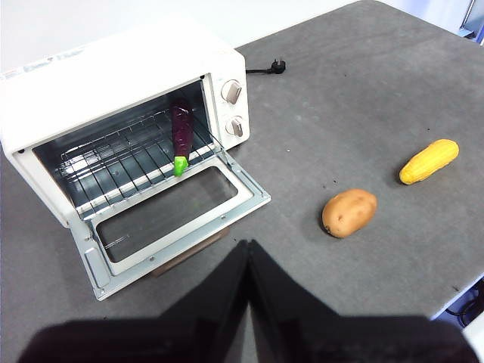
Would a gripper entering from the left border of the photo reach the potato sooner than one entering from the right border?
no

Suppose the photo fades out column by column, beginning on the right. Is the potato gone before the middle of the picture?
yes

